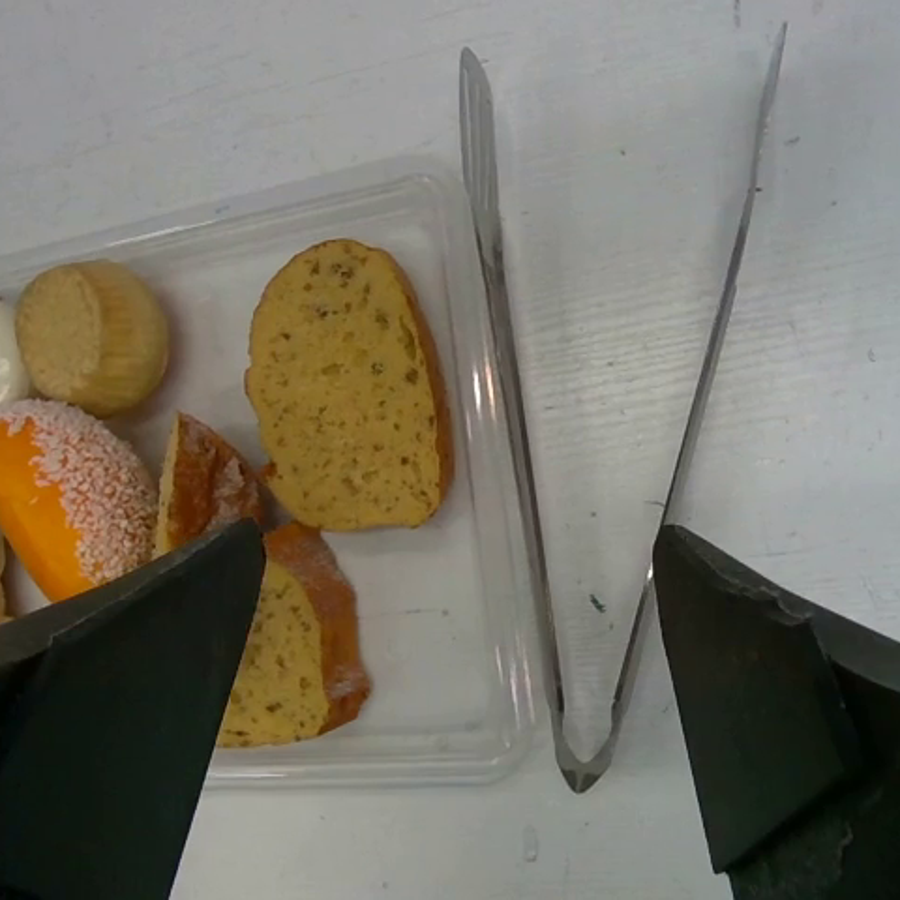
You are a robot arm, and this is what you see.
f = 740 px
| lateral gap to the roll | left 147 mm |
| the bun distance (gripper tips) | 219 mm |
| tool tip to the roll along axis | 72 mm |
